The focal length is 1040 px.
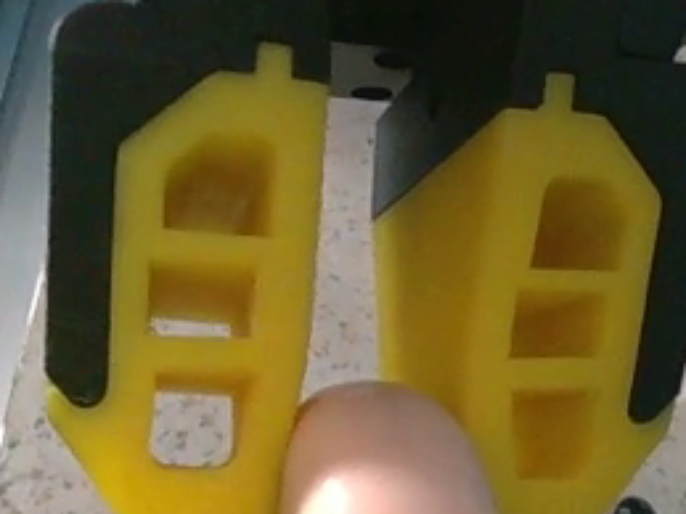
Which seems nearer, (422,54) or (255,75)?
(255,75)

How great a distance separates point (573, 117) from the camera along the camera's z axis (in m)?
0.104

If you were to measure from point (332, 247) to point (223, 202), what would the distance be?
0.805 feet

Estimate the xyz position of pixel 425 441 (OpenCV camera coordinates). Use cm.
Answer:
(0.8, 1.7, 9.8)

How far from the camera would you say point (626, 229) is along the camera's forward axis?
108mm

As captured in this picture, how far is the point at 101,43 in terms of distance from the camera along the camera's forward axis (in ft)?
0.314

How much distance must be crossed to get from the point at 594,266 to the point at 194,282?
42 mm

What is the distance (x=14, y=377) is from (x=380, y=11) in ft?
0.710

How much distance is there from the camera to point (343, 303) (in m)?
0.344

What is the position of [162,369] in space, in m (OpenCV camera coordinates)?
(-0.017, 0.011, 0.103)

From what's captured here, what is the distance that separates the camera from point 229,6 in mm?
99

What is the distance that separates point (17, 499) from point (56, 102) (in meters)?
0.230

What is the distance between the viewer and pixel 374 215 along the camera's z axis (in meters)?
0.155

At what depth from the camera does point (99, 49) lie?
96mm

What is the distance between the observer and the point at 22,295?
12.95 inches

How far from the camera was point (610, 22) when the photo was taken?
10.3 centimetres

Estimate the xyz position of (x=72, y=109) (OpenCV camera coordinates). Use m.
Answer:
(-0.024, -0.013, 0.096)

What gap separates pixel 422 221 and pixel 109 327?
0.045 m

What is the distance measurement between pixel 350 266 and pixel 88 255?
25.4 cm
